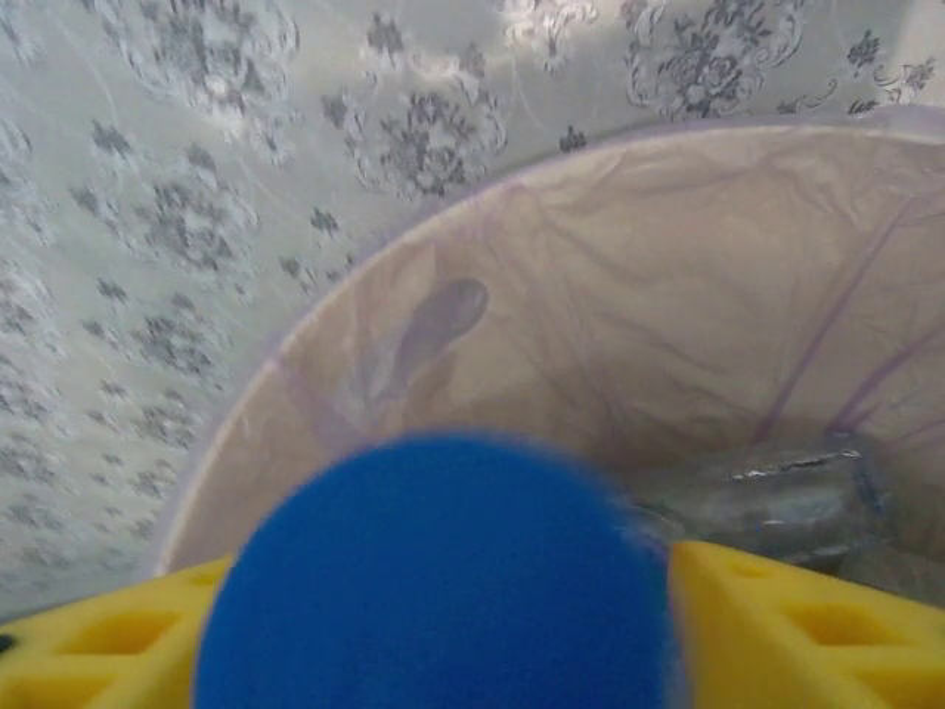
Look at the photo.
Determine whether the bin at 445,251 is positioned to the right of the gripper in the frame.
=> nope
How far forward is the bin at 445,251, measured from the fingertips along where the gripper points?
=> approx. 131 millimeters
